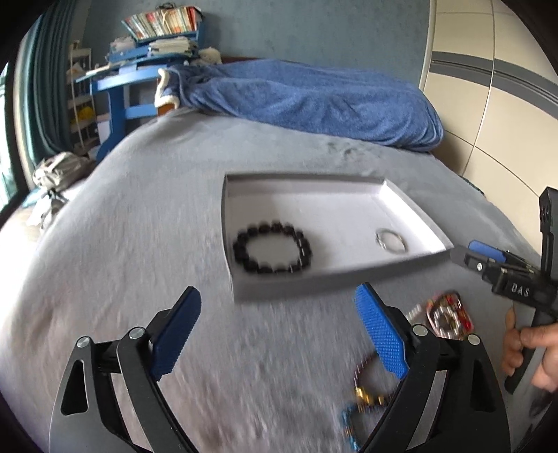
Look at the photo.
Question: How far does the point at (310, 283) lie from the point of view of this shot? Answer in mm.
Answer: Maybe 176 millimetres.

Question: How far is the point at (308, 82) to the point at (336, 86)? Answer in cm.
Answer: I get 14.3 centimetres.

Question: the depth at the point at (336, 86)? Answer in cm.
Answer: Close to 86.0 centimetres.

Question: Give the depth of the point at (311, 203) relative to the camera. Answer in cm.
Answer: 32.1 centimetres.

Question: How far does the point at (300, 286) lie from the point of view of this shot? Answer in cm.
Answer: Depth: 17.5 centimetres.

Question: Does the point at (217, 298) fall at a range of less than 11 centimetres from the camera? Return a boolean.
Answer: False

